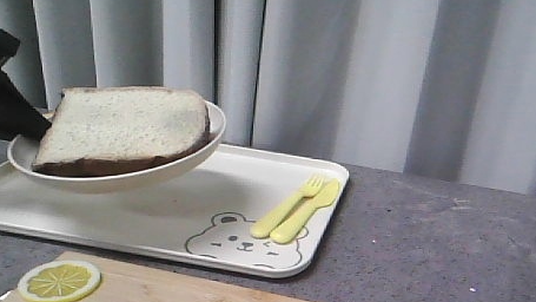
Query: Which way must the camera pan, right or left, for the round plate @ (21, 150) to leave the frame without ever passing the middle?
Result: right
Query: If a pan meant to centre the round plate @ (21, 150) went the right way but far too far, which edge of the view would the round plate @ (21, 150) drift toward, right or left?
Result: right
